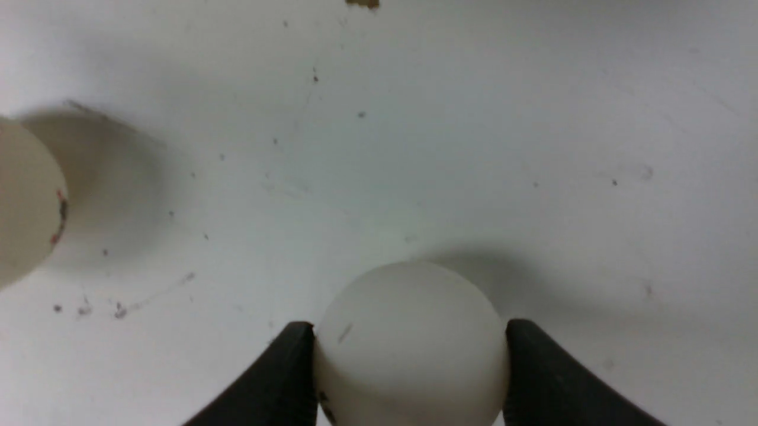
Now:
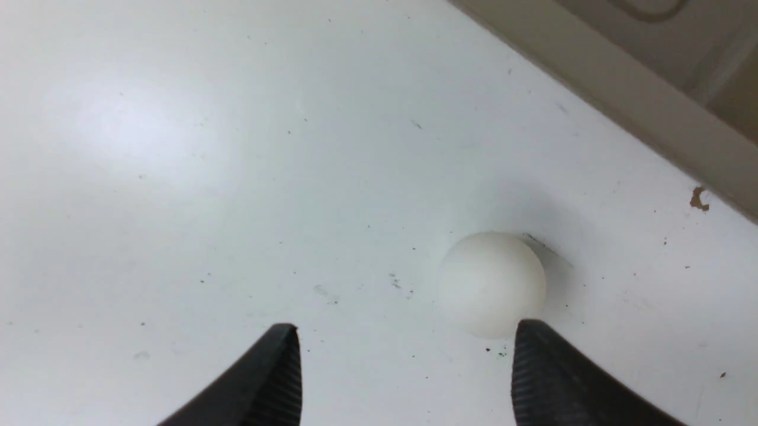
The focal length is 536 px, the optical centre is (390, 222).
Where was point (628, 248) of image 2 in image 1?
[253, 98]
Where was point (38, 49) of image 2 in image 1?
out of view
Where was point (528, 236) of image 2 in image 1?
[72, 106]
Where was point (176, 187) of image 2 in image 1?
out of view
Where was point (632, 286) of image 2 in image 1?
[275, 162]
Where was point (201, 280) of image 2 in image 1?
out of view
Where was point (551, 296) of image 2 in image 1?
[135, 200]
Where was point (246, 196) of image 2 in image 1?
out of view
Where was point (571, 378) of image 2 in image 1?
on the gripper
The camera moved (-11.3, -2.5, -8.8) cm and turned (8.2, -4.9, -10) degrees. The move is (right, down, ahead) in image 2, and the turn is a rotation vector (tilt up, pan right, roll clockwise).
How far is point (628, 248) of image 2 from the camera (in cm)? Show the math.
Same point in image 1: (253, 98)
Lens distortion: small
With the camera's turn undone = (253, 98) rotated by (-8.2, 4.9, 10) degrees = (319, 161)
Disparity in x = 319 - 628 = -309 px
Pixels from centre = 319 - 390 = -71 px
Depth = (focal length × move right - pixels from centre × move ahead) / disparity = (536 × (-11.3) - (-71) × (-8.8)) / (-309) = (-6056.8 - 624.8) / (-309) = -6681.6 / (-309) = 21.6 cm
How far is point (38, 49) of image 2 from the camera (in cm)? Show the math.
Same point in image 1: out of view, so can't triangulate
Depth by eye ≈ 22.5 cm
